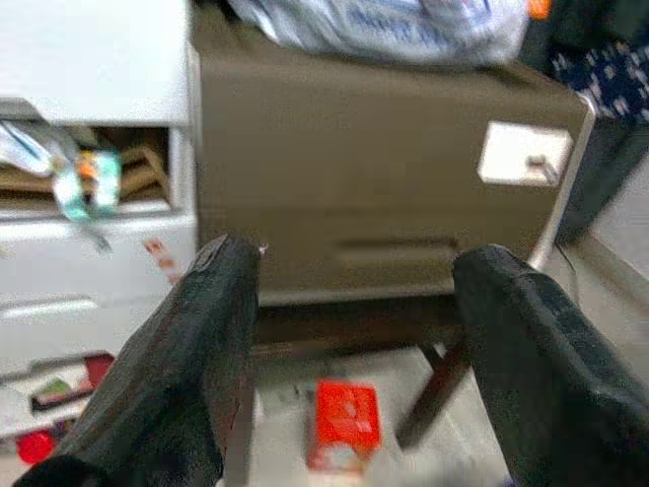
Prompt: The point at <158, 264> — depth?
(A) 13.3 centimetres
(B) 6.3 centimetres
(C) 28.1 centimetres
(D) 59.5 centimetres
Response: (D) 59.5 centimetres

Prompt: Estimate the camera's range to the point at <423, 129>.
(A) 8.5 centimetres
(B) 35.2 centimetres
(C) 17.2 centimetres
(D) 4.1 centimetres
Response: (B) 35.2 centimetres

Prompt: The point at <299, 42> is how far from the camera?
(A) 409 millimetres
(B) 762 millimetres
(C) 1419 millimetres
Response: (A) 409 millimetres

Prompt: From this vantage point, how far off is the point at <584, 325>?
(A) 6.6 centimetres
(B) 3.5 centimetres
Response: (A) 6.6 centimetres

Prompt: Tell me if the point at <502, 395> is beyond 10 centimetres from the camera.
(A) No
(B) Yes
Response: (A) No

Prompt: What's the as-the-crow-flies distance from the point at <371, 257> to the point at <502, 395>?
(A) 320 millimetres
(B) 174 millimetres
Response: (A) 320 millimetres

